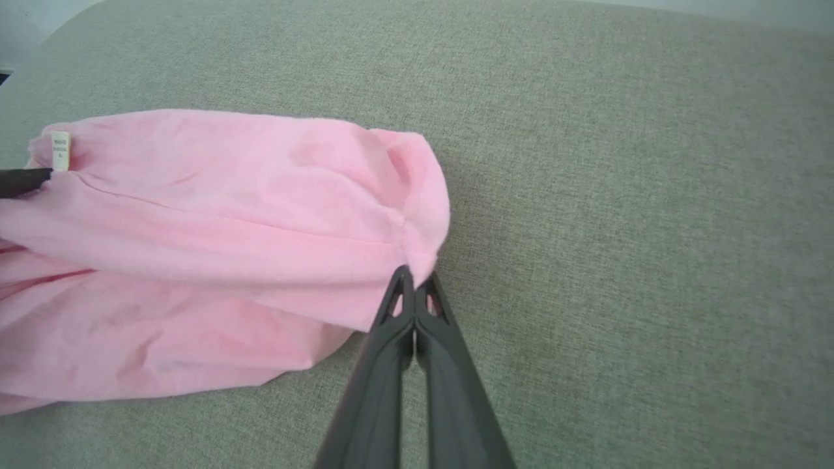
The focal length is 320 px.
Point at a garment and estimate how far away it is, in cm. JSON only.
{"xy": [195, 215], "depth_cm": 15.0}
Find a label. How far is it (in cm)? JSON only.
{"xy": [58, 150], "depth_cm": 18.6}
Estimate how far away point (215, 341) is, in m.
0.156
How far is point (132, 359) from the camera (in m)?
0.161
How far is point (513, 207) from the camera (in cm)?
17.4
